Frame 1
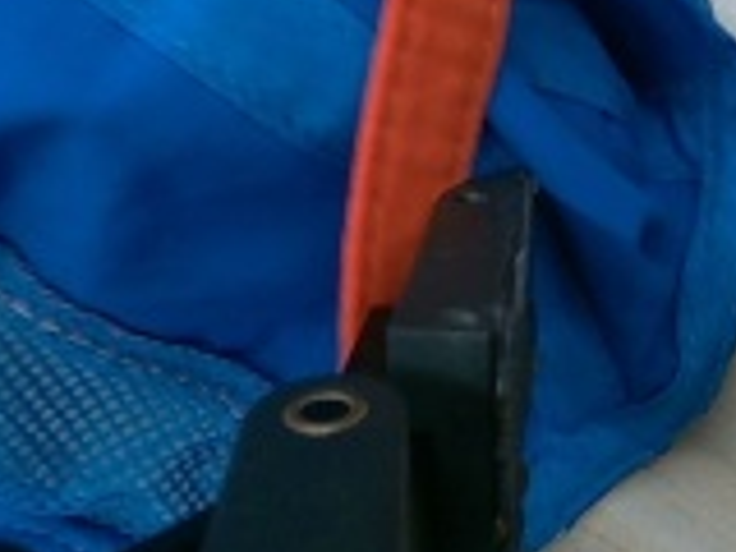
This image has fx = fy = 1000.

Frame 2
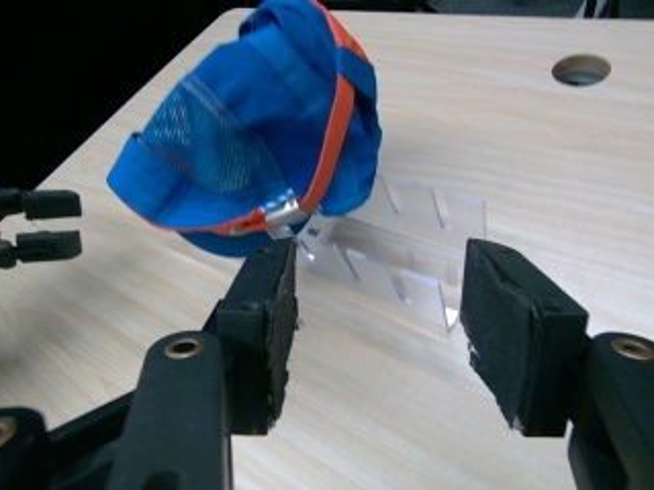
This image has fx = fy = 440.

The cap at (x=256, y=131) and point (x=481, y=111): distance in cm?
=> 25.8
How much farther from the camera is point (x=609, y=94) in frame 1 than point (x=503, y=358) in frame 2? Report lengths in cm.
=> 2.0
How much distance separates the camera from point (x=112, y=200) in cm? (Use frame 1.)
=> 10.1
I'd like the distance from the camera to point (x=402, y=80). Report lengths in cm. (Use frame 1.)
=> 9.5
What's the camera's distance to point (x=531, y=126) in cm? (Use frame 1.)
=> 9.0
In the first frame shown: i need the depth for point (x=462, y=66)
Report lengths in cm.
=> 9.3
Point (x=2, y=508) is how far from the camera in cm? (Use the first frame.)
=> 11.1
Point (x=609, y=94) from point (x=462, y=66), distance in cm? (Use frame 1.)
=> 1.9
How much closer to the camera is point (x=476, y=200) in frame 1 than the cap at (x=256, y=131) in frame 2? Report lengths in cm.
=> 14.9
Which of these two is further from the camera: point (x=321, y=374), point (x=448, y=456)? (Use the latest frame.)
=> point (x=321, y=374)
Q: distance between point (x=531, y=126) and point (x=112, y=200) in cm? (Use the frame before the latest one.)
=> 4.0
